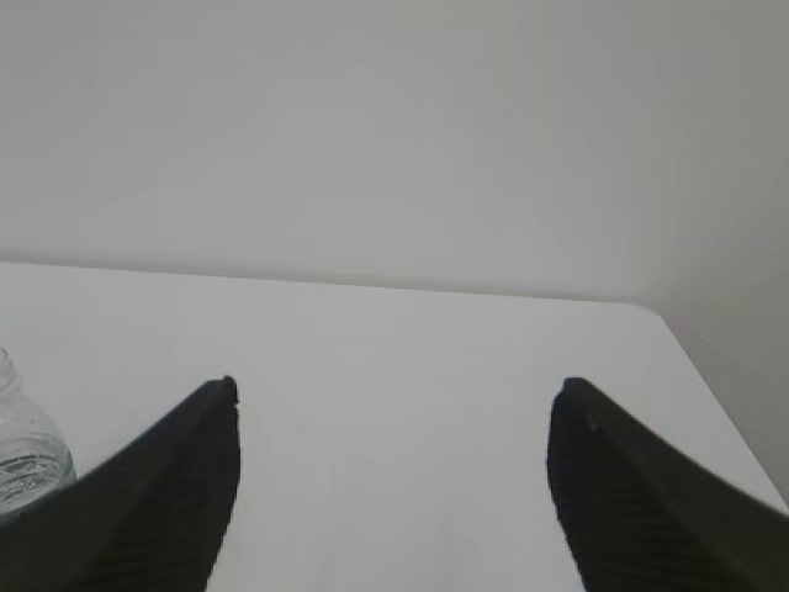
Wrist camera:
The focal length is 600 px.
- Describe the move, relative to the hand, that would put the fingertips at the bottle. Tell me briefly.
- Looks like 17.9 cm left, 14.6 cm down and 14.9 cm forward.
